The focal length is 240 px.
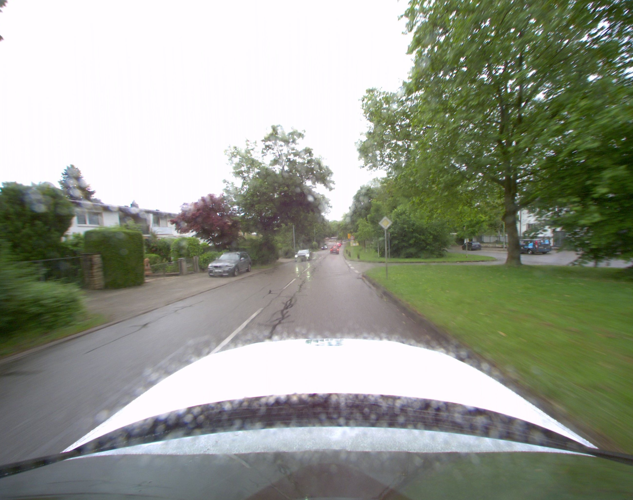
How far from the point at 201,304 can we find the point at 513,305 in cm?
817

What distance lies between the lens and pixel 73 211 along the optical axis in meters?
12.0

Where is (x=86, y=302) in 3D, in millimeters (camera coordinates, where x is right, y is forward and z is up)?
(-5967, 6321, -1357)

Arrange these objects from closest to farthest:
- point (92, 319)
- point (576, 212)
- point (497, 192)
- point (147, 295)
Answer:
1. point (92, 319)
2. point (576, 212)
3. point (147, 295)
4. point (497, 192)

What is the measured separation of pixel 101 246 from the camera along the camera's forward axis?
10385mm

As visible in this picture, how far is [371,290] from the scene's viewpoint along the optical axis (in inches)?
324

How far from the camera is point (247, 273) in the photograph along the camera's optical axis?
1677 cm

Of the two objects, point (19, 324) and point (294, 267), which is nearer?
point (19, 324)

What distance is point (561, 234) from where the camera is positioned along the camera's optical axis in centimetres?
933

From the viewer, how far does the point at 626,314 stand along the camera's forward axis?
4.06 meters

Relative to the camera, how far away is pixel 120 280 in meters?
10.7

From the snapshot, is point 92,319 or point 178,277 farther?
point 178,277

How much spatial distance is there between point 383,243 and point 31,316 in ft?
99.5

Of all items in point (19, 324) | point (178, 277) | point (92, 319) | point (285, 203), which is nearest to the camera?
point (19, 324)

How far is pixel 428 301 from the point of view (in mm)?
5605

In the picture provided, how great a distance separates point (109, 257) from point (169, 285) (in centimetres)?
270

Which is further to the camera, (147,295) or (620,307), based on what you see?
(147,295)

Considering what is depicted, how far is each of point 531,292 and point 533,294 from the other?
0.30 metres

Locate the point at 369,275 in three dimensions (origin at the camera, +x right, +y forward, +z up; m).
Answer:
(2.57, 11.36, -1.20)

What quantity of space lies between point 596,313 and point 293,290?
744cm

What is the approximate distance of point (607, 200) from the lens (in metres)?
7.97

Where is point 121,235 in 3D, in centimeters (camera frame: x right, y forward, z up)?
(-865, 1074, 64)

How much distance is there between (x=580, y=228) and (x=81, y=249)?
2152 cm
